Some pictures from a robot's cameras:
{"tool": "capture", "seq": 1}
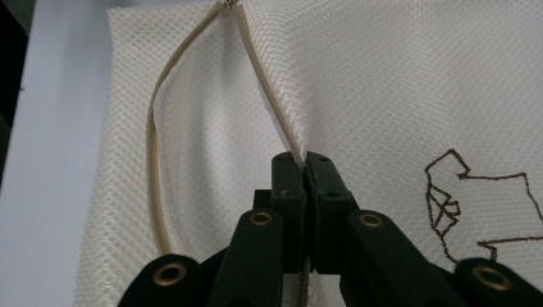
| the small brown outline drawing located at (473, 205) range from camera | 5.8 inches |
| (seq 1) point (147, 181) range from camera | 5.6 inches |
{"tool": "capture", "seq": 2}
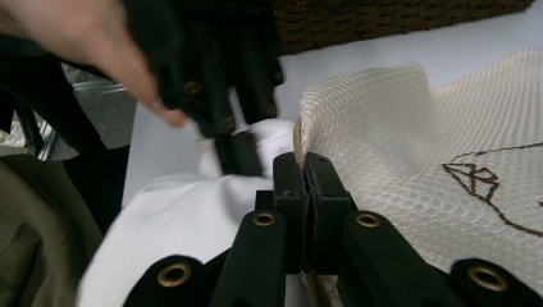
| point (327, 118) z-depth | 6.5 inches |
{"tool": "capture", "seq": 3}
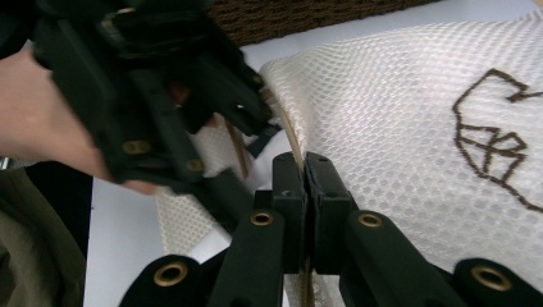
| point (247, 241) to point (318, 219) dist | 0.9 inches |
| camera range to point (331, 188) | 3.2 inches |
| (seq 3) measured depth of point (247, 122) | 6.1 inches |
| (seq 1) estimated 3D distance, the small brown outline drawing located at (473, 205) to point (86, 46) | 10.3 inches |
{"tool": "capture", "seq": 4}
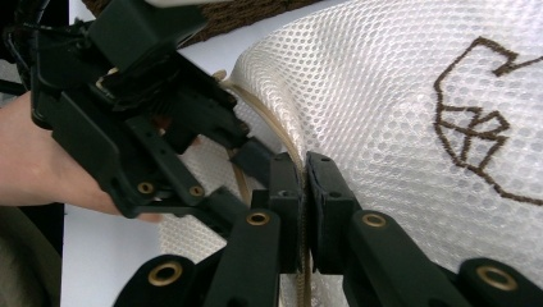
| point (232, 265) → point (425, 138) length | 4.8 inches |
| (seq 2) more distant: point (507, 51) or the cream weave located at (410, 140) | point (507, 51) |
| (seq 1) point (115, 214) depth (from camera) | 5.3 inches |
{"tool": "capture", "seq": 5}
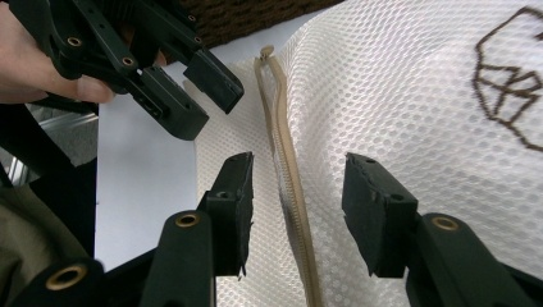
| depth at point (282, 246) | 7.7 inches |
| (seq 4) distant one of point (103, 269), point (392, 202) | point (103, 269) |
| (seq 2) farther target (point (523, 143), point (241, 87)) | point (523, 143) |
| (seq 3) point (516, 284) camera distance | 2.0 inches |
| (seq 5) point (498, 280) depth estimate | 2.0 inches |
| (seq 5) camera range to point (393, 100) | 6.5 inches |
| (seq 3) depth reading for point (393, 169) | 7.3 inches |
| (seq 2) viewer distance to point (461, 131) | 8.9 inches |
